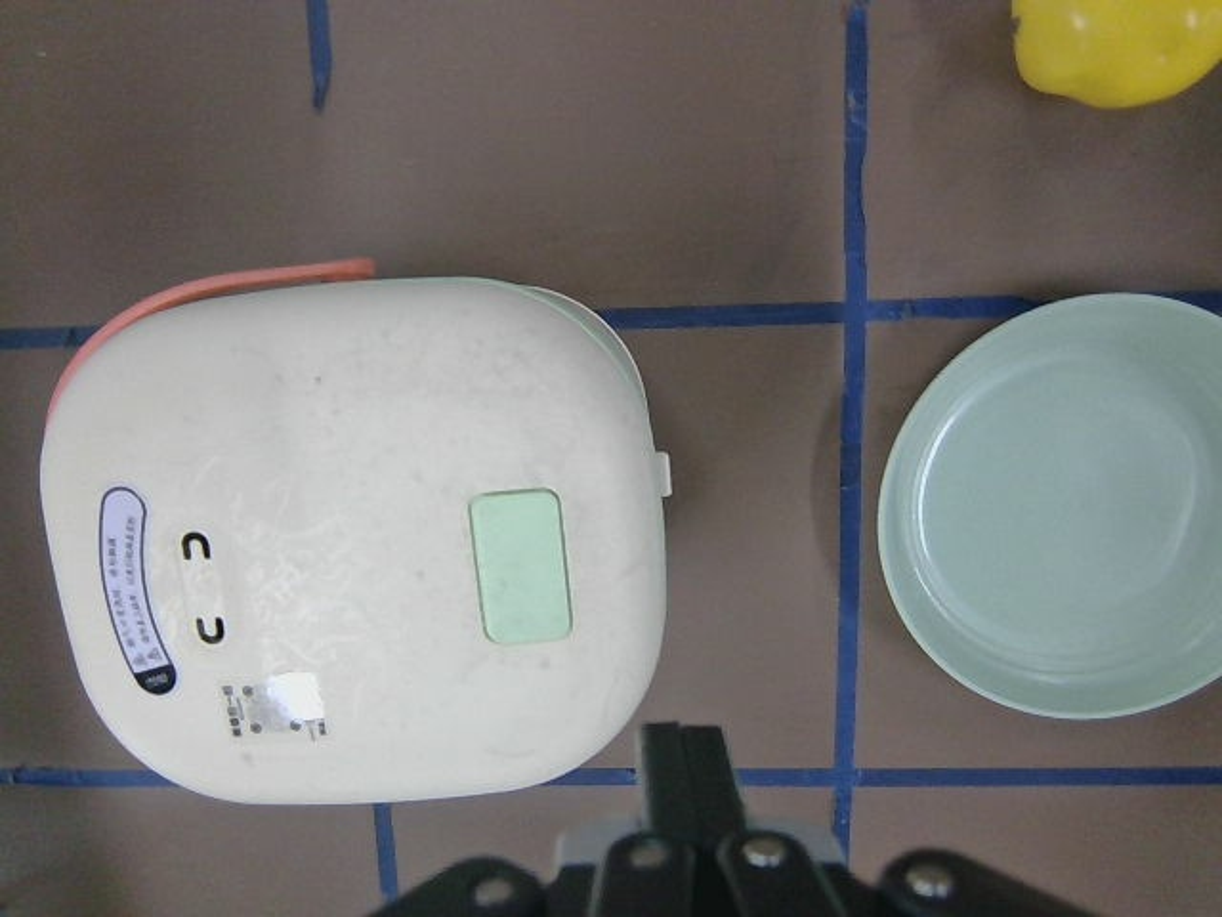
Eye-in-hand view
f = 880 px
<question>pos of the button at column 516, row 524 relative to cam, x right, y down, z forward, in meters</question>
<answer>(-0.030, 0.020, 0.249)</answer>
